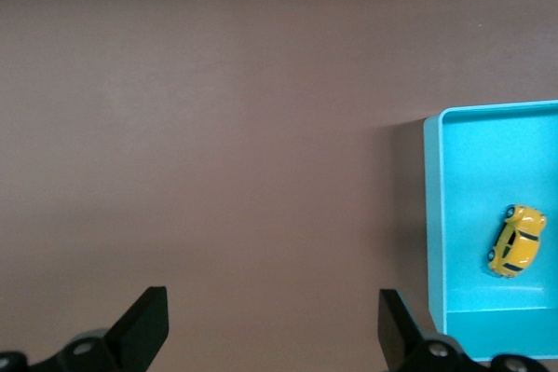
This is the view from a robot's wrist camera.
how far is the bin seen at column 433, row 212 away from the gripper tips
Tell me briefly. 38.7 centimeters from the fingertips.
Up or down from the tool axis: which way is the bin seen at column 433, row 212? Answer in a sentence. Shift down.
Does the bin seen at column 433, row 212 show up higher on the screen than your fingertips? Yes.
